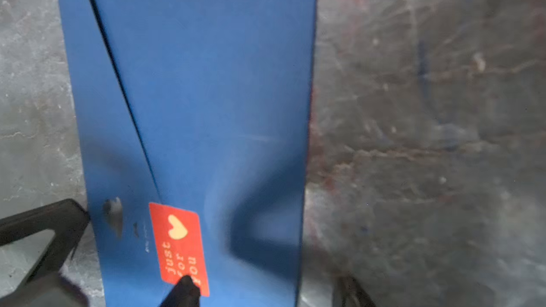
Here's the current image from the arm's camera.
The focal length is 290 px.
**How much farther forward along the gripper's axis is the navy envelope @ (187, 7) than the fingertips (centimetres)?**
3.7

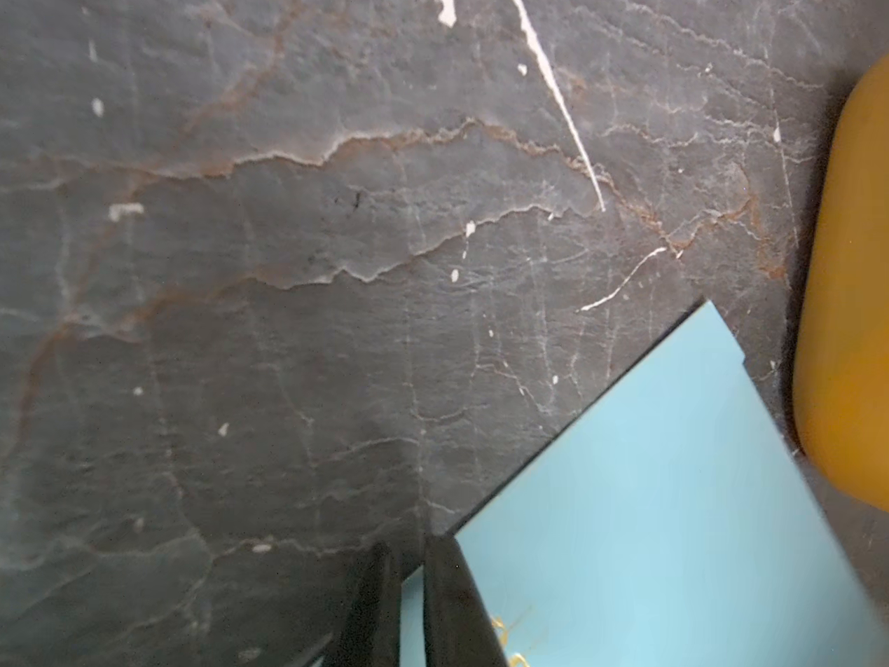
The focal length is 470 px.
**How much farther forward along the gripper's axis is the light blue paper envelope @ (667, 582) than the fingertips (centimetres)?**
2.5

